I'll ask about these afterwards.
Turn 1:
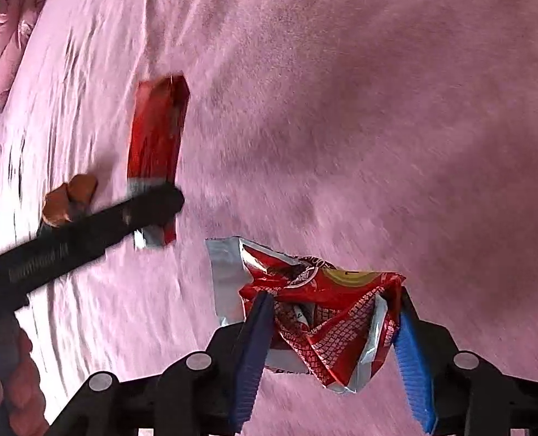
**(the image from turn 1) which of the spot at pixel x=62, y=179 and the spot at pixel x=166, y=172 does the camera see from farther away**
the spot at pixel x=62, y=179

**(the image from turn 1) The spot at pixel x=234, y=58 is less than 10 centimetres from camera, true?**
nope

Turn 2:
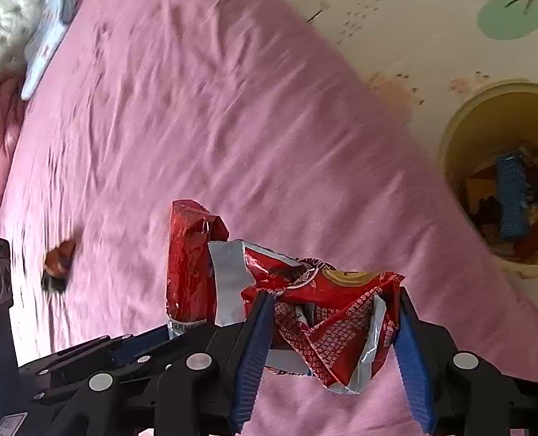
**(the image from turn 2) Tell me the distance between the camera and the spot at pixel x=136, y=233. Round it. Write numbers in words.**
forty-one centimetres

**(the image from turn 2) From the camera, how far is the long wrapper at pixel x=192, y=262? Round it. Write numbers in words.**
eighteen centimetres

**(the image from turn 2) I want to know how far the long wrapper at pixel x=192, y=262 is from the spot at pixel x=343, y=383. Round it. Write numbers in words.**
eleven centimetres

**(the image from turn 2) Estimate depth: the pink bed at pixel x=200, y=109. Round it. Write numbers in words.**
thirty-seven centimetres

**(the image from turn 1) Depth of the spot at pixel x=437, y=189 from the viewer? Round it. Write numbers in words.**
fourteen centimetres

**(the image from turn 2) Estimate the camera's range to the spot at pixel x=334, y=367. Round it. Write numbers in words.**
ten centimetres

